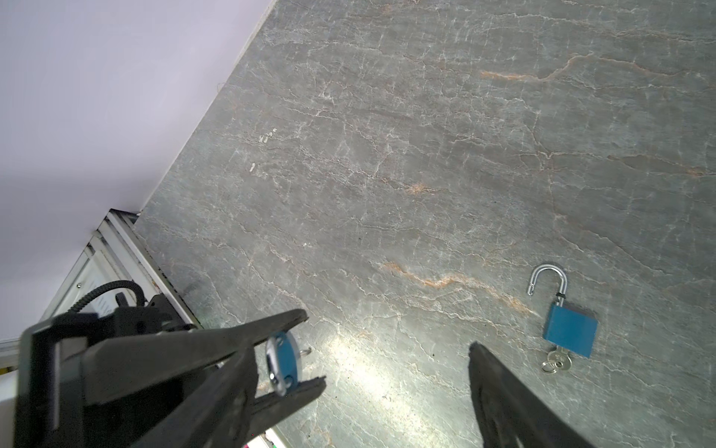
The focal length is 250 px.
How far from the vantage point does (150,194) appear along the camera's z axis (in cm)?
53.7

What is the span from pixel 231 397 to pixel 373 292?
25.2 centimetres

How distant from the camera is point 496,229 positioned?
0.962 ft

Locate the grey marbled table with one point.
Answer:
(426, 155)

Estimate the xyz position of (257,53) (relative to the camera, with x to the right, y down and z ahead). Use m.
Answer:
(-0.196, -0.283, 0.468)

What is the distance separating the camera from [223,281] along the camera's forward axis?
393 mm

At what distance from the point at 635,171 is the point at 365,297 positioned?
1.058 ft

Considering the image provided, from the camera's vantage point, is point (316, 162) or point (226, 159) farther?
point (226, 159)

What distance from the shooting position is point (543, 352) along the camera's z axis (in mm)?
260

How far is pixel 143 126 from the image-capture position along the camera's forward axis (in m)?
0.469

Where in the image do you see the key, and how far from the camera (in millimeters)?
(556, 359), 251 millimeters

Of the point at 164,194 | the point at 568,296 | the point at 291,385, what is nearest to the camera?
the point at 291,385

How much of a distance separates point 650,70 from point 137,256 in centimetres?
78.0

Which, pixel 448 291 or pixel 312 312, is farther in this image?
pixel 312 312

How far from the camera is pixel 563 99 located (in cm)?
29.9

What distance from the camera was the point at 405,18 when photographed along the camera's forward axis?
1.264ft

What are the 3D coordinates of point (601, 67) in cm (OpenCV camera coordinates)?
(27.9, -16.2, 29.3)

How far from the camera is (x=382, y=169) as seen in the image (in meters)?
0.349

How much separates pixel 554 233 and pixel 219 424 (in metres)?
0.326
